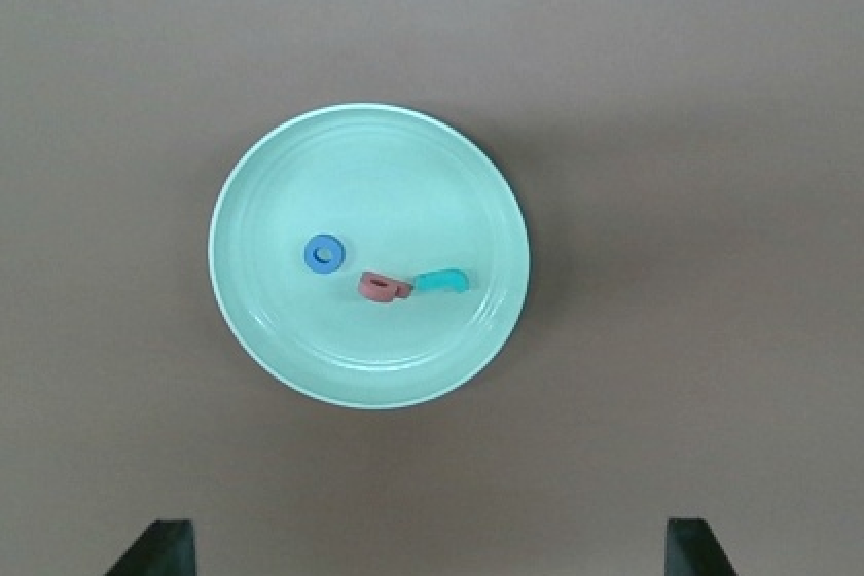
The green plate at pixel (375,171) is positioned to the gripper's left.
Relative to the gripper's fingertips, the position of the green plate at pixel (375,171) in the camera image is higher.
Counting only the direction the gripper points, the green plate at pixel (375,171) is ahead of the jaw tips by 34.3 cm.
